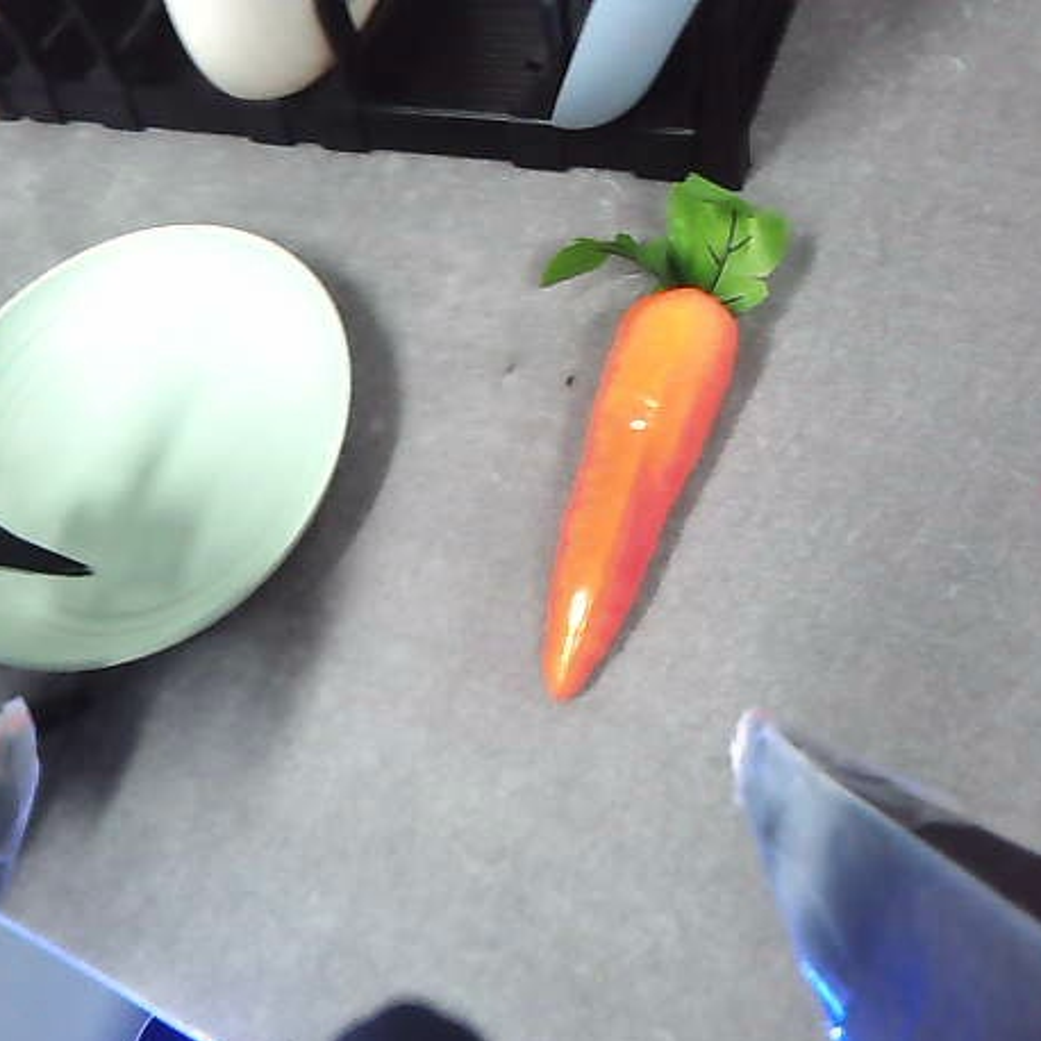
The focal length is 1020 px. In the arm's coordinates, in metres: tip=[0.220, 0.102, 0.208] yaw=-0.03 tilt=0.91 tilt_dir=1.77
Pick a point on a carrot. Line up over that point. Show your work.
Carrot: at (637, 469)
Going straight down, the gripper lands at: (571, 944)
Offset right in the picture ≈ 0.036 m
Offset up in the picture ≈ 0.138 m
Picture right, in the arm's axes = (cos(yaw), sin(yaw)) = (cos(-0.03), sin(-0.03)) = (1.000, -0.030)
Picture up, in the arm's axes = (-sin(yaw), cos(yaw)) = (0.030, 1.000)
Move = offset right × picture right + offset up × picture up = 0.036 × (1.000, -0.030) + 0.138 × (0.030, 1.000) = (0.040, 0.137) m
New position = tip + move = (0.220, 0.102) + (0.040, 0.137) = (0.260, 0.239) m
Distance to move = √(0.040² + 0.137²) = 0.143 m
Lined up to begin with (within 0.02 m)? 0.143 ≥ 0.02, so no
